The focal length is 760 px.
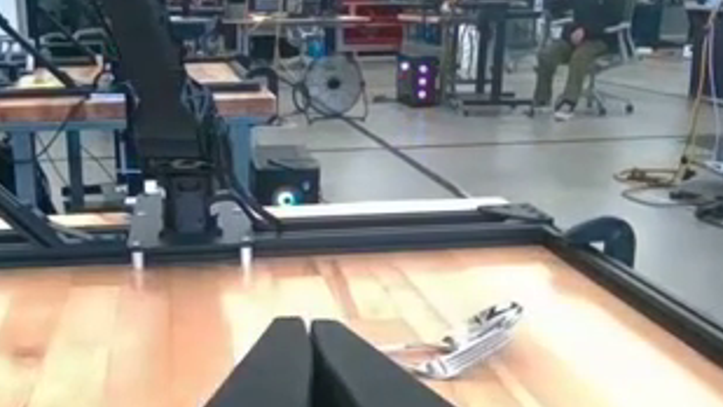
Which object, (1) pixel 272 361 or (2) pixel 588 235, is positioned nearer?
(1) pixel 272 361

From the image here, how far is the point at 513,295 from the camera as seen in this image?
2.025ft

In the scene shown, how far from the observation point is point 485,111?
15.165ft

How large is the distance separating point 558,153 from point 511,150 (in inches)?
9.05

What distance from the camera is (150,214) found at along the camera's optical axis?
0.719 metres

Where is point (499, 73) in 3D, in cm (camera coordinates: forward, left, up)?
(454.9, -75.8, 73.6)

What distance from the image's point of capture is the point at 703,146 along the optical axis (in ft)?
12.299

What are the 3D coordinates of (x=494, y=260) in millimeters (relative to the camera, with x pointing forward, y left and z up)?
(692, -113, -51)

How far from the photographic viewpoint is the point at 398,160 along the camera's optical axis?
3.592 meters

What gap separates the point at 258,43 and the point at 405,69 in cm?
90.8

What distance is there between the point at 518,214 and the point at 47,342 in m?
0.467

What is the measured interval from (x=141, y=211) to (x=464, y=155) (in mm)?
3112

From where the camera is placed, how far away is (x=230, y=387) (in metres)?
0.079

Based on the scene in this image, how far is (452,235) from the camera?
0.728 meters

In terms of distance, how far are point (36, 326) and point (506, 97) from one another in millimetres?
4230

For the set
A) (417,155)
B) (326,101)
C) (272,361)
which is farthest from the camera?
(326,101)

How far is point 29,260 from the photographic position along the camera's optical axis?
2.116 ft

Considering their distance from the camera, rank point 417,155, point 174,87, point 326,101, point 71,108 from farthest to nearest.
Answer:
point 326,101 > point 417,155 > point 71,108 > point 174,87

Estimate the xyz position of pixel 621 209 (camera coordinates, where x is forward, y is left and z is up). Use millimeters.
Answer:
(3156, -986, -27)

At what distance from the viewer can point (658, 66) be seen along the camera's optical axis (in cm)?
478.8

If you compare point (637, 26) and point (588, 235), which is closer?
point (588, 235)

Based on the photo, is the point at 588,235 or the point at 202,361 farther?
the point at 588,235

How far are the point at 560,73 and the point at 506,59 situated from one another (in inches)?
12.09
